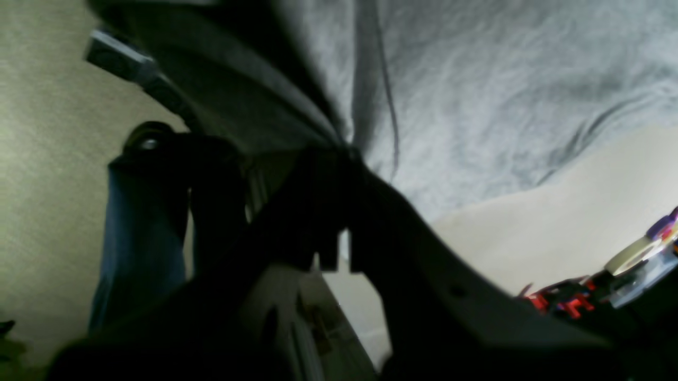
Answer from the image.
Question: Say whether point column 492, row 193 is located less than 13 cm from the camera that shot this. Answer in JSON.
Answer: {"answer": false}

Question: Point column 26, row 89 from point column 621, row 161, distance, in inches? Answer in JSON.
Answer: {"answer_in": 45.5}

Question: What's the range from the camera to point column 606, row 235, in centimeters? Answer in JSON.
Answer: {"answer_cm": 46.9}

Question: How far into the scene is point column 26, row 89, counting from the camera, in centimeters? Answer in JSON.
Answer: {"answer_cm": 70.4}

